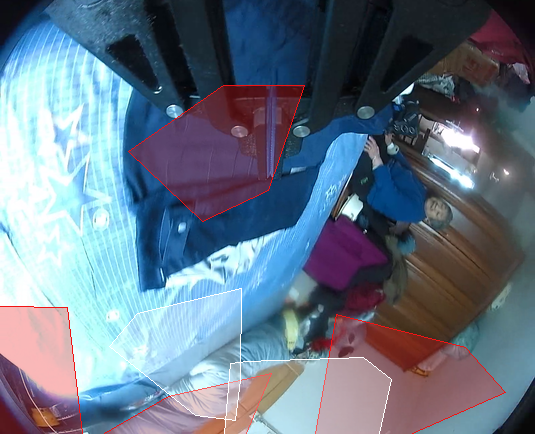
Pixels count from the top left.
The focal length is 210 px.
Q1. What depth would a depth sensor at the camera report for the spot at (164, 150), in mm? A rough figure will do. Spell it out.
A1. two hundred forty-eight millimetres

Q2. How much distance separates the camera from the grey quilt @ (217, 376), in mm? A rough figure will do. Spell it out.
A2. eight hundred ninety-four millimetres

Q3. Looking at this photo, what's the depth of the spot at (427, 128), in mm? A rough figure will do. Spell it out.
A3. two thousand eight hundred fifty millimetres

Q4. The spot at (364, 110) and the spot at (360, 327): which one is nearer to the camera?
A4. the spot at (364, 110)

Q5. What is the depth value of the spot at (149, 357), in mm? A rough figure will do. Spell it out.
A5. five hundred thirty-seven millimetres

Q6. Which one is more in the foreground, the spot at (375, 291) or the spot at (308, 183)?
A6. the spot at (308, 183)

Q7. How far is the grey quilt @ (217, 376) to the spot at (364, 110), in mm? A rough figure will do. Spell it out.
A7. one thousand two hundred ninety-nine millimetres

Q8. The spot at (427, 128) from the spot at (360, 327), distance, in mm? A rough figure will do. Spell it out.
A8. three thousand seven hundred ninety-seven millimetres

